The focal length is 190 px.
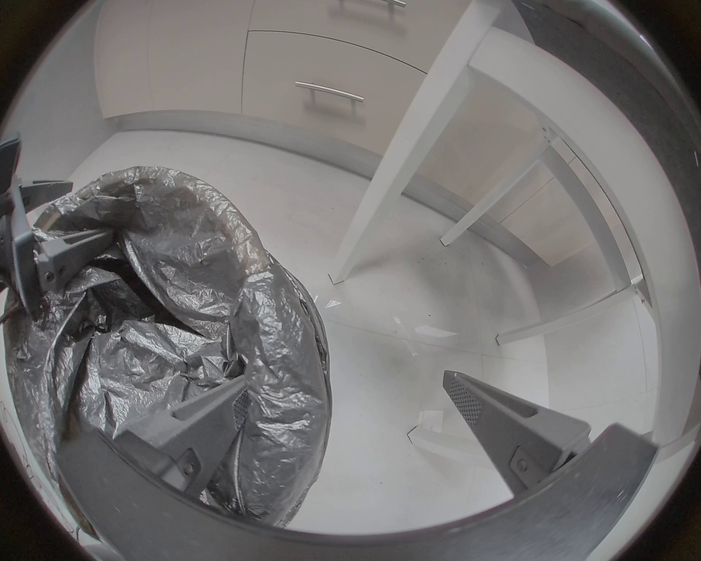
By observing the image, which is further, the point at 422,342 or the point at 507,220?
the point at 507,220

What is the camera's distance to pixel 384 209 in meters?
0.20

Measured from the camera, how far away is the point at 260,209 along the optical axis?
1.255 ft

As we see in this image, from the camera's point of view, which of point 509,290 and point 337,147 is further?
point 509,290

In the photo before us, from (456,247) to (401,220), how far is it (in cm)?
21.1

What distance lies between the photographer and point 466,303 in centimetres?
46.0

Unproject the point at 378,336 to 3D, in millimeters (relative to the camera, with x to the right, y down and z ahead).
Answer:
(54, 105, 345)

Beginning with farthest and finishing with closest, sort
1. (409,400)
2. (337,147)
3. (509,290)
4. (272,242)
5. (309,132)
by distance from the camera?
(509,290)
(337,147)
(309,132)
(272,242)
(409,400)

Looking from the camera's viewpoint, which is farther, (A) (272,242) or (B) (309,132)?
(B) (309,132)

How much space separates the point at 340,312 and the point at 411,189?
467 mm

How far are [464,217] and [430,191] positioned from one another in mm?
158

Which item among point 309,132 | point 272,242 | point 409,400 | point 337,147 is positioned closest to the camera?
point 409,400

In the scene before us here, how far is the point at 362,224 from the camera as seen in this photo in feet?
0.74

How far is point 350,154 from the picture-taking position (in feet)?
1.63

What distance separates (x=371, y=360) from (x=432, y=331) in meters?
0.16

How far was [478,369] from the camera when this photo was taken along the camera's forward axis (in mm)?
384

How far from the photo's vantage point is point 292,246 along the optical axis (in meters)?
0.37

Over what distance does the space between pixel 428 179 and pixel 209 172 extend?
598 millimetres

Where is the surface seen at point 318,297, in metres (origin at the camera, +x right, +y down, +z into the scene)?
(-0.059, 0.032, 0.342)

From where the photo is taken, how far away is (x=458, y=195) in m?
0.48

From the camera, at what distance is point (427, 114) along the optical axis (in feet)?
0.36

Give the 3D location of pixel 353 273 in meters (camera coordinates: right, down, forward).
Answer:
(0.008, -0.015, 0.388)

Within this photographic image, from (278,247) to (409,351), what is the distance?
0.33 meters
